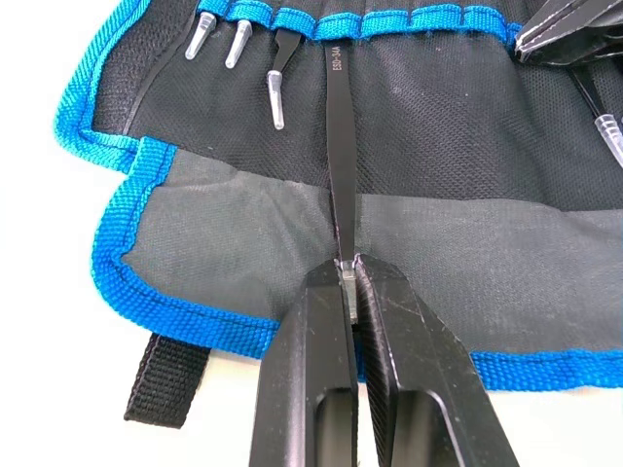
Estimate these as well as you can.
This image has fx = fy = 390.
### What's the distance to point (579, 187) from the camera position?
I'd say 4.7 inches.

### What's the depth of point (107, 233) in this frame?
About 4.0 inches from the camera.

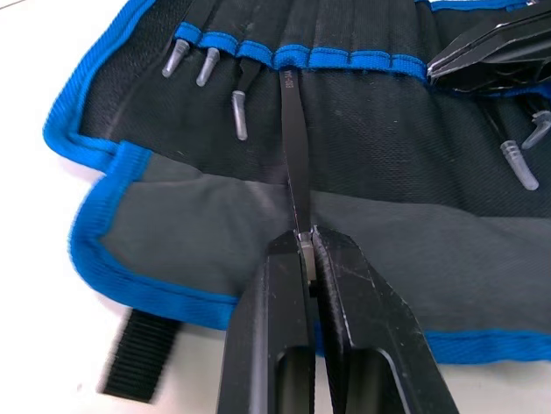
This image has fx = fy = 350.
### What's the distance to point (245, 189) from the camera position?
I'd say 4.7 inches.

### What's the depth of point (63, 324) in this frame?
About 3.8 inches from the camera.

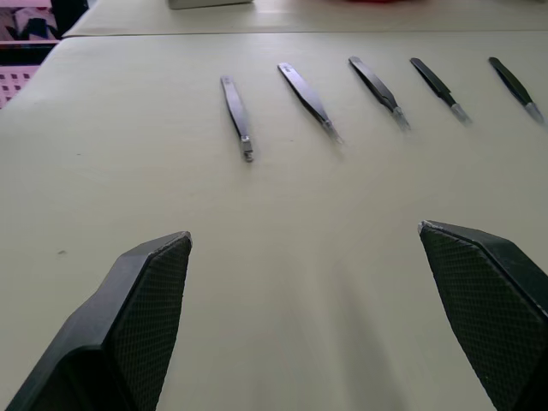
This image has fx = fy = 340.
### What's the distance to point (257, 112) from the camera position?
I'd say 10.1 inches.

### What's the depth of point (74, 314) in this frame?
About 2.4 inches from the camera.

